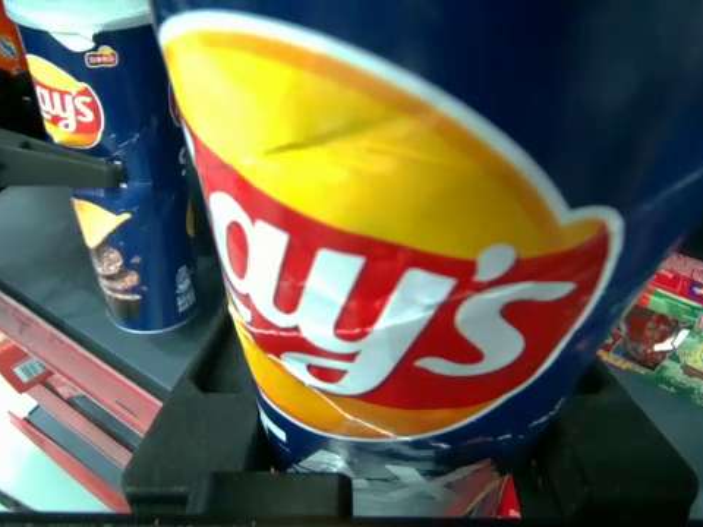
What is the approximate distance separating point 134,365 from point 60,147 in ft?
0.645

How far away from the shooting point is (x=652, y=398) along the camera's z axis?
0.341 metres

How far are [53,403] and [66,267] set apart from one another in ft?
1.579

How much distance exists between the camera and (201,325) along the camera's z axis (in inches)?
15.58

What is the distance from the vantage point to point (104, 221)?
0.886 ft

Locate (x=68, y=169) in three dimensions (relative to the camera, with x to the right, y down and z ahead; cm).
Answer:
(-14.7, -4.9, 24.5)

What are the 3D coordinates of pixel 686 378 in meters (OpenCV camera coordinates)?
(0.232, 0.080, 0.331)

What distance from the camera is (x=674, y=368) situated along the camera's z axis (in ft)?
1.086

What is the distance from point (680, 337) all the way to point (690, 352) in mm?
14

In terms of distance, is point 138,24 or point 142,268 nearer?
point 138,24

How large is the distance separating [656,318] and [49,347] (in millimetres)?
474

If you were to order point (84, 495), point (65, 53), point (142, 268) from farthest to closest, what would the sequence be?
point (84, 495) > point (142, 268) > point (65, 53)

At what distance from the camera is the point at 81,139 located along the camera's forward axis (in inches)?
9.48

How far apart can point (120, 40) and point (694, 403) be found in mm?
423

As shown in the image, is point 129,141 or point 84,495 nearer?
point 129,141

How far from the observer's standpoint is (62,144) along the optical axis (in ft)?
0.804

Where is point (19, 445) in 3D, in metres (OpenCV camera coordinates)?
(-0.848, 0.467, 1.209)

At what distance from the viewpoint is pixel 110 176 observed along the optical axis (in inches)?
9.74

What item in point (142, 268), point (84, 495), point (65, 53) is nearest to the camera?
point (65, 53)

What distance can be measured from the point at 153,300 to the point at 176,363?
90 millimetres

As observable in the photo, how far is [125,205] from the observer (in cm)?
26.5

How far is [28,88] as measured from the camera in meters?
0.291

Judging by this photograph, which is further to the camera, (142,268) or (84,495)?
(84,495)
